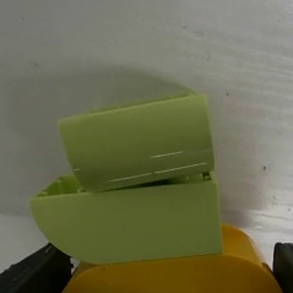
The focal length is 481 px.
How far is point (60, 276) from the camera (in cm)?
13.7
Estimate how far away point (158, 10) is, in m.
0.132
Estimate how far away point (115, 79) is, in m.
0.140
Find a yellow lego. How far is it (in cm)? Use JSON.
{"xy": [162, 292], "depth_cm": 12.4}
